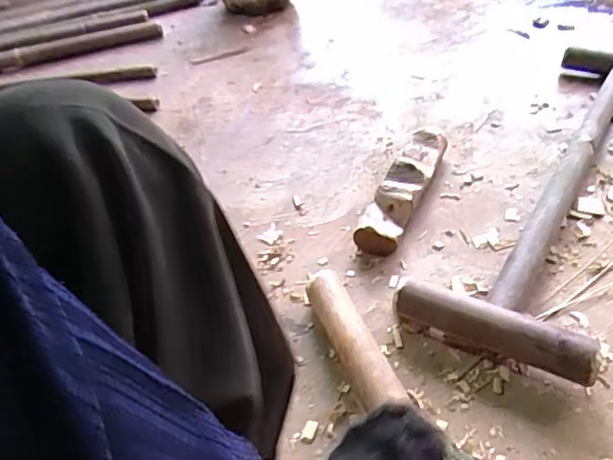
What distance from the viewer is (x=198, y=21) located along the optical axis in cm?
157.2

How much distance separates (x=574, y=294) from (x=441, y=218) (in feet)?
0.787

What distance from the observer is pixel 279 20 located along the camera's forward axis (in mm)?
1534

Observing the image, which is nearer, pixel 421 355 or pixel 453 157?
pixel 421 355

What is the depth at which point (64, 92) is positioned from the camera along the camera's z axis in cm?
28.2

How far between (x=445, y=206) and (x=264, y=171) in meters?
0.343

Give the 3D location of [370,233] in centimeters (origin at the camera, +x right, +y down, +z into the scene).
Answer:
(9.9, 0.6, 83.3)

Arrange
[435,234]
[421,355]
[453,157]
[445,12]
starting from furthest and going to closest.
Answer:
[445,12] > [453,157] > [435,234] > [421,355]

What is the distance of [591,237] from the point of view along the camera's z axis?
827 mm

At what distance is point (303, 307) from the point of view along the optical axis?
79.8cm

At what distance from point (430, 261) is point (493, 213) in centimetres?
15.4

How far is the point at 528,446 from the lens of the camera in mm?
610

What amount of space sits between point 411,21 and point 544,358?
3.544ft

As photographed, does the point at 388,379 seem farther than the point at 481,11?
No

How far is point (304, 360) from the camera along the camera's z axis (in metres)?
0.730

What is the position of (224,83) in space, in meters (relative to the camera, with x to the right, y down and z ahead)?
(-0.187, -0.341, 1.309)

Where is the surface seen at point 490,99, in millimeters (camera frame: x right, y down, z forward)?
(391, -274, 1143)

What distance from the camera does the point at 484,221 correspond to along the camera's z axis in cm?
88.4

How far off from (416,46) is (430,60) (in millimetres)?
78

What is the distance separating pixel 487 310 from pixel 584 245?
264 millimetres

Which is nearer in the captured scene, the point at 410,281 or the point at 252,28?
the point at 410,281

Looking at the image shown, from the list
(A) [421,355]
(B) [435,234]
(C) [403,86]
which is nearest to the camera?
(A) [421,355]

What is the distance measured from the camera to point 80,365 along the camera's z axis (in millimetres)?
206
